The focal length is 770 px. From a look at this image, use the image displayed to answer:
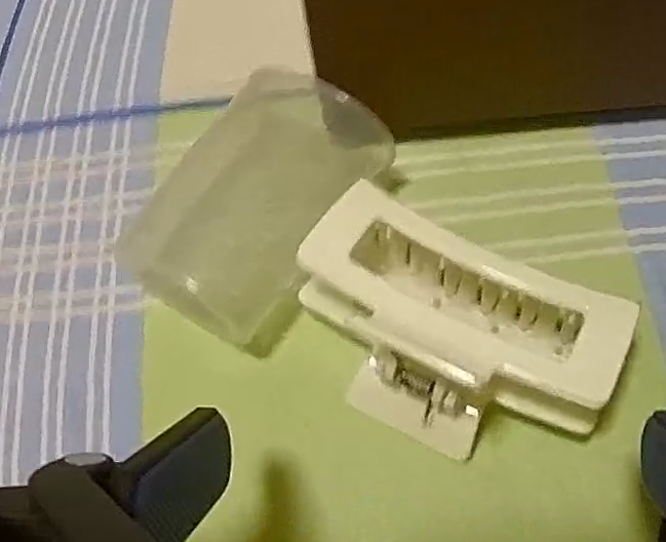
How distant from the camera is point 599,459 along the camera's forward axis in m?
0.187

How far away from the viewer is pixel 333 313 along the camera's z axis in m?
0.206

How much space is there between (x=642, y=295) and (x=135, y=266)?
0.471 ft

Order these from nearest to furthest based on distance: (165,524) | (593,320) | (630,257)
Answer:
(165,524) < (593,320) < (630,257)

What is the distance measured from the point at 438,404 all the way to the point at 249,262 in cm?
6.3

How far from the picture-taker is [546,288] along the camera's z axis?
183 mm

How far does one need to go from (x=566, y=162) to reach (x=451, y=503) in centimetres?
11.3

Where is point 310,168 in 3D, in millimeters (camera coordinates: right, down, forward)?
(-7, -29, 214)

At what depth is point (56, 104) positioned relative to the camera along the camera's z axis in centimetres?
26.6

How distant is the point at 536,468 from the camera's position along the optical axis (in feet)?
0.616

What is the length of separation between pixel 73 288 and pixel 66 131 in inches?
2.50

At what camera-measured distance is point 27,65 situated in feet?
0.912

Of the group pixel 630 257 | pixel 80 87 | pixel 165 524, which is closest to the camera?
pixel 165 524

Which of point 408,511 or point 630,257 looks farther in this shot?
point 630,257

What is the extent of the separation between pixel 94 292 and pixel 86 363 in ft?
0.077

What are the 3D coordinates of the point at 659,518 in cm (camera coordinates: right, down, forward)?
(8.2, 6.5, 17.7)

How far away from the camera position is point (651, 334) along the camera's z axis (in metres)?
0.201

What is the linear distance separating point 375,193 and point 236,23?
11.1 cm

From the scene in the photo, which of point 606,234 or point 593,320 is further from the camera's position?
point 606,234

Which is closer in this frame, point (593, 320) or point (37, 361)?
point (593, 320)

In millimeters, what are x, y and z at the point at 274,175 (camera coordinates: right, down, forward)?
(-17, -27, 213)

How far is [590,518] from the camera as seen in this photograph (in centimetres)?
17.9

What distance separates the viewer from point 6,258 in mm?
238
